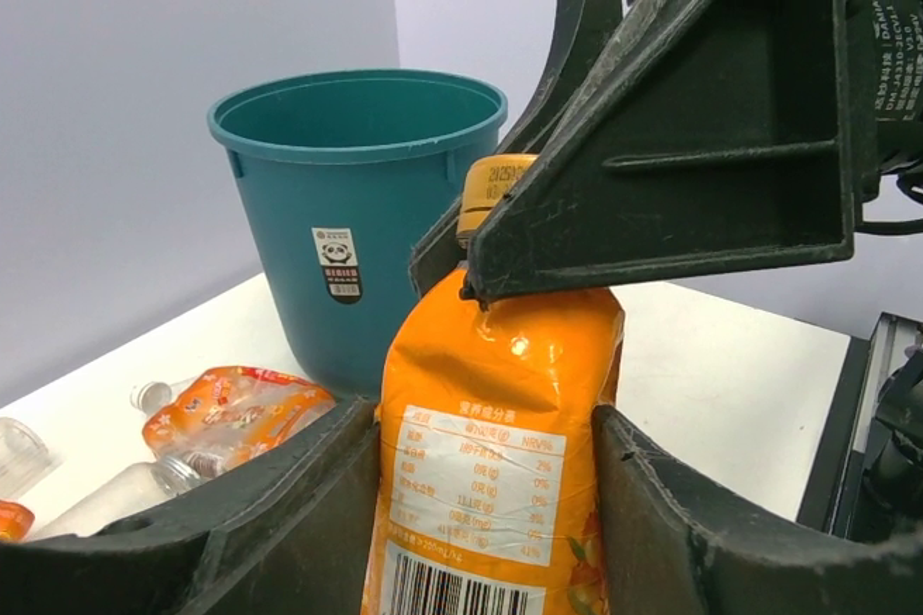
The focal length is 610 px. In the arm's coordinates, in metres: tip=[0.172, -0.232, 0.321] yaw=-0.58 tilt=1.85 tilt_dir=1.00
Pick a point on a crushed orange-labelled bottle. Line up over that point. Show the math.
Crushed orange-labelled bottle: pixel (484, 590)
Where the gripper would land: (483, 414)
Gap right in the image ≈ 0.003 m
Gap up in the image ≈ -0.042 m
Image right, in the arm's axes = (cos(yaw), sin(yaw)) = (cos(-0.58), sin(-0.58)) = (0.836, -0.548)
Image up, in the arm's axes = (-sin(yaw), cos(yaw)) = (0.548, 0.836)
Move = gap right × image right + gap up × image up = 0.003 × (0.836, -0.548) + (-0.042) × (0.548, 0.836) = (-0.021, -0.037) m
Goal = tip + move = (0.172, -0.232) + (-0.021, -0.037) = (0.151, -0.269) m
Length of the move = √((-0.021)² + (-0.037)²) = 0.043 m
Lined up to begin with (within 0.02 m)? 0.043 ≥ 0.02, so no
